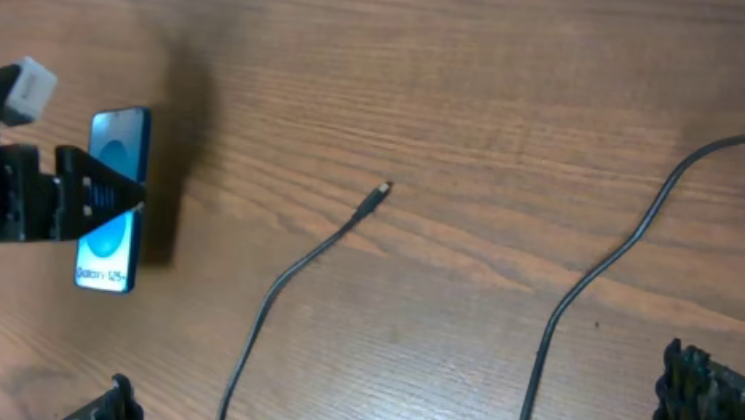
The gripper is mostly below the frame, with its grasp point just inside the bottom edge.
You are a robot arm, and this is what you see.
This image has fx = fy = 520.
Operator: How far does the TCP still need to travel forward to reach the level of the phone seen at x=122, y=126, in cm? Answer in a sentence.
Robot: Along the gripper's pointing direction, the phone seen at x=122, y=126 lies ahead of the fingertips by 35.5 centimeters.
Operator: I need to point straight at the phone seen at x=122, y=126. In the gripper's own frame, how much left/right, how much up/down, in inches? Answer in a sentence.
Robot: Move the gripper 8.8 inches to the left and 1.3 inches down.
